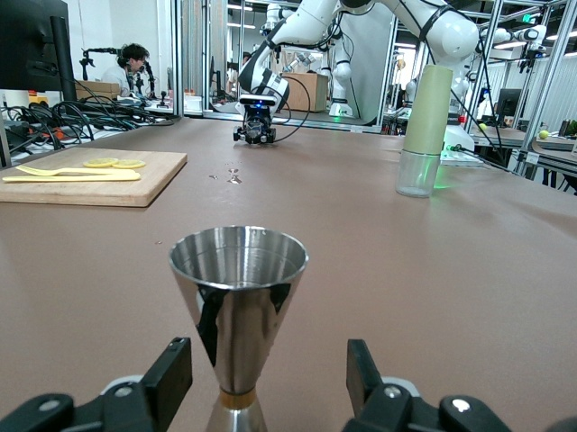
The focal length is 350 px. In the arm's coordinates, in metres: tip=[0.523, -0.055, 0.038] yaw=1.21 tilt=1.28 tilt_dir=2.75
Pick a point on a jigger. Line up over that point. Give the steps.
Jigger: pixel (239, 288)
Going straight down, the gripper lands at: (269, 351)
Error right in the picture ≈ -0.009 m
Error up in the picture ≈ -0.044 m (measured parallel to the ground, though from here the point appears above the landing spot)
Picture right, in the arm's axes = (cos(yaw), sin(yaw)) = (cos(1.21), sin(1.21)) = (0.353, 0.936)
Picture up, in the arm's axes = (-sin(yaw), cos(yaw)) = (-0.936, 0.353)
Move = error right · picture right + error up · picture up = -0.009 · (0.353, 0.936) + (-0.044) · (-0.936, 0.353) = (0.038, -0.024) m
New position = tip + move = (0.523, -0.055) + (0.038, -0.024) = (0.561, -0.079) m
Length of the move = √(0.038² + (-0.024)²) = 0.045 m
Lined up already (within 0.02 m)? 0.045 ≥ 0.02, so no
